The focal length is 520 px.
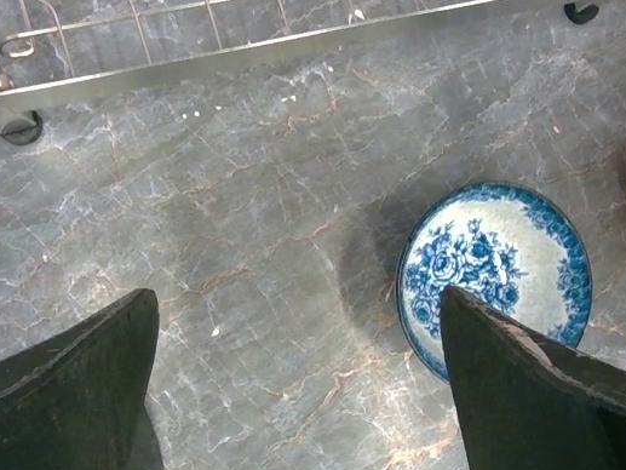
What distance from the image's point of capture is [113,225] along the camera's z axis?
30.4 cm

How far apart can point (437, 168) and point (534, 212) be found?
69mm

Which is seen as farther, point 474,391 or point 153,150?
point 153,150

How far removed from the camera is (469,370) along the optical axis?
0.399 feet

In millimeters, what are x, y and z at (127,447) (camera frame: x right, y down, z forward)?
(-43, 50, 122)

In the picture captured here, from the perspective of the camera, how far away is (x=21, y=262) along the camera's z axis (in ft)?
0.962

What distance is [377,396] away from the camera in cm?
33.3

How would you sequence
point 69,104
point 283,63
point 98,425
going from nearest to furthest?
1. point 98,425
2. point 69,104
3. point 283,63

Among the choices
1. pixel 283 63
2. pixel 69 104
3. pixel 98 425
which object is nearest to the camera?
pixel 98 425

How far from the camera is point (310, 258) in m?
0.327

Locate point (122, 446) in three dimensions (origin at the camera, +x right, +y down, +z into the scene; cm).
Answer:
(-4.3, 4.8, 11.8)

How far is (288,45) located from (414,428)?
24.5 centimetres

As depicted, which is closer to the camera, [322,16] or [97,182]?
[97,182]

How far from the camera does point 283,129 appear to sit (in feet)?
1.073

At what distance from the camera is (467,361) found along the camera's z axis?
4.84 inches

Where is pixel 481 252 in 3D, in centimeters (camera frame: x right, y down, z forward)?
(10.8, 1.1, 33.8)

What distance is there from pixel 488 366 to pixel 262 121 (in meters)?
0.245

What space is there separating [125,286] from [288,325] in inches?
3.94

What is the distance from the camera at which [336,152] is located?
33.3cm

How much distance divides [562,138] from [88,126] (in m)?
0.312

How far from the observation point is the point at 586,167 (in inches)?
14.58

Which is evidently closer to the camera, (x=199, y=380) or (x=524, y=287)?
(x=199, y=380)

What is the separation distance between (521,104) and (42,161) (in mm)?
310
